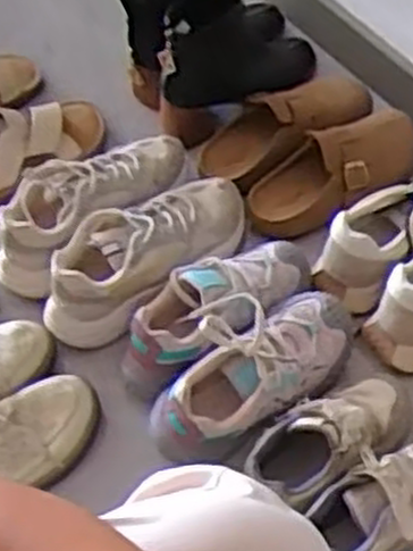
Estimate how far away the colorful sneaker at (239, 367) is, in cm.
90.4
